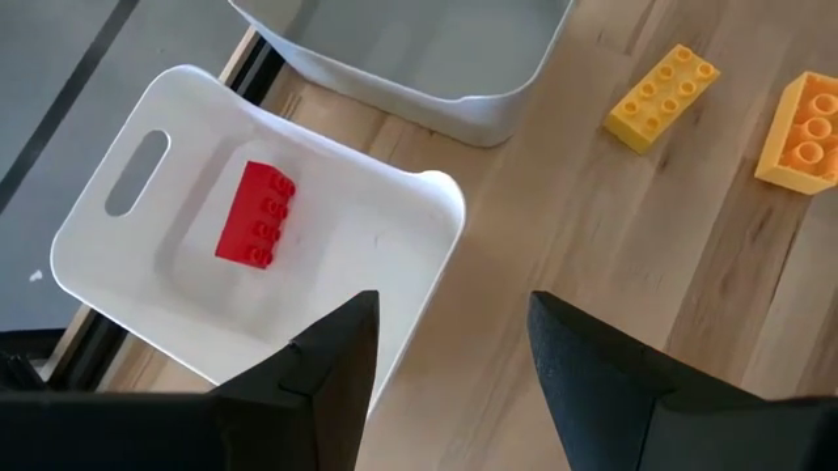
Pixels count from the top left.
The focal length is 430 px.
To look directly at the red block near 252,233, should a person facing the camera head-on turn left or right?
right
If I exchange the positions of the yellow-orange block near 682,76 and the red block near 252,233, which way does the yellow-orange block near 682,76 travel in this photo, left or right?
left
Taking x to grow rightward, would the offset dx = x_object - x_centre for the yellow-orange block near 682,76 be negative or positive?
positive
